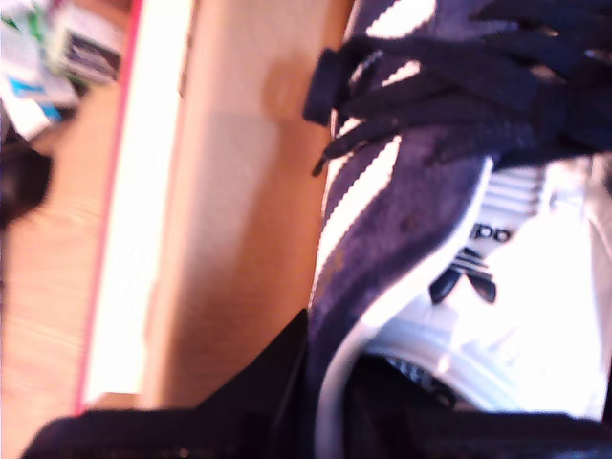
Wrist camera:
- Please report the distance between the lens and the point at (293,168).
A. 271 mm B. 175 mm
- B
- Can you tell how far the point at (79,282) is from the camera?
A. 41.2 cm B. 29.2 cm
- A
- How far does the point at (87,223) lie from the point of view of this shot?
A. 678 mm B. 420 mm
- B
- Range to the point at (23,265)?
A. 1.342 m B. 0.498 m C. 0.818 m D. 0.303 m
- B
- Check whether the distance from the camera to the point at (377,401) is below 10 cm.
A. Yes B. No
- A
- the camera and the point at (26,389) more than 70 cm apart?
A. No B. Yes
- A
